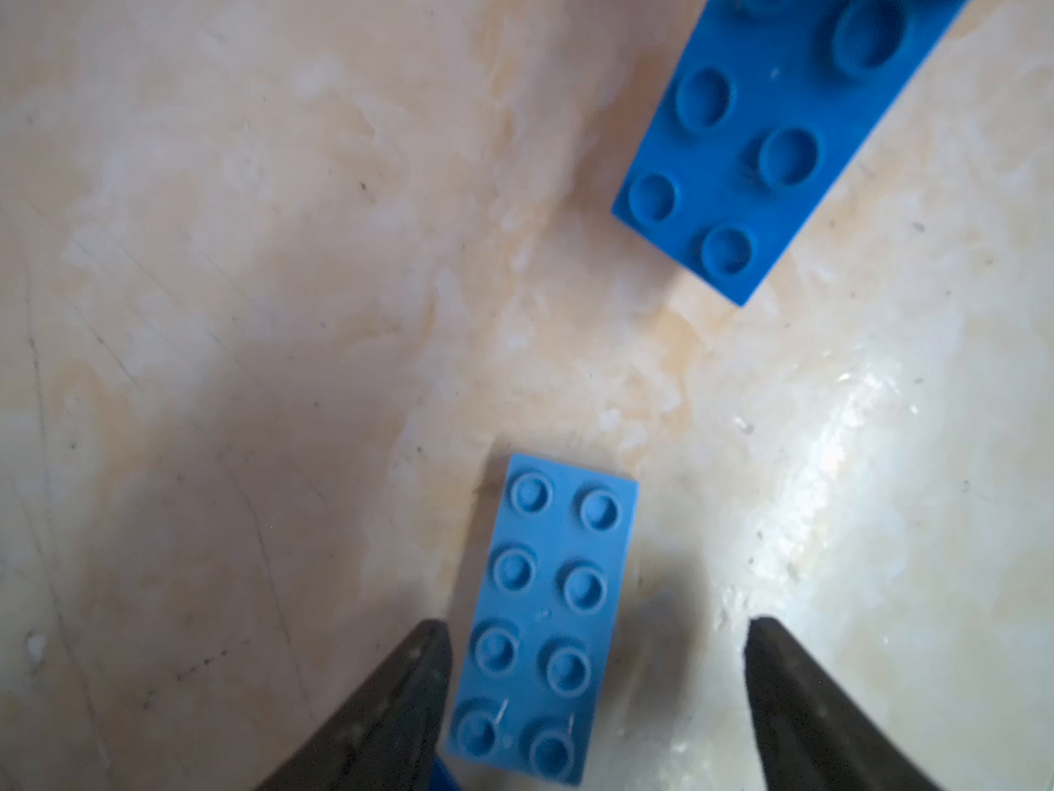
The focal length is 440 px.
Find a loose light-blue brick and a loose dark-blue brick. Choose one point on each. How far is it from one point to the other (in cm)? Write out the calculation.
Loose light-blue brick: pixel (546, 617), depth ≈ 9.8 cm
Loose dark-blue brick: pixel (770, 136), depth ≈ 7.3 cm
Offset in the image plane ≈ 9.4 cm
Depth offset = 9.8 - 7.3 = 2.5 cm
Distance = √(offset in the image plane² + depth offset²) = √(9.4² + 2.5²) = 9.7 cm
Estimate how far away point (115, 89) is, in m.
0.140
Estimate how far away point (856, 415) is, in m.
0.124
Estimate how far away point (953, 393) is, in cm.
12.4
